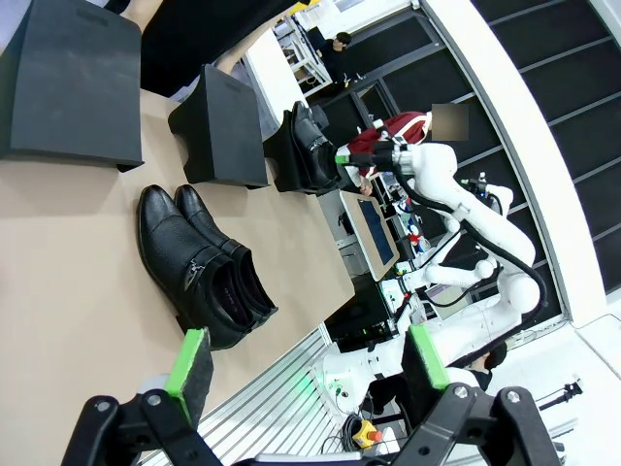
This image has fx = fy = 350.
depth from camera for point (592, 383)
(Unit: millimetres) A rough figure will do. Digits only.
2247
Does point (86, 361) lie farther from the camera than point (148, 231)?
no
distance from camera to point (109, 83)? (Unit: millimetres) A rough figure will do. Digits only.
395
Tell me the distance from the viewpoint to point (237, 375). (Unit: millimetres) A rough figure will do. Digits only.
553
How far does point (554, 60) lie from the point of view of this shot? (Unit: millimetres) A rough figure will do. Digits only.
3259
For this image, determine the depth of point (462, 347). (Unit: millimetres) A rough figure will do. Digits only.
847
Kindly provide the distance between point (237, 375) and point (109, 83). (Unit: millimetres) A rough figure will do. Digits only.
494
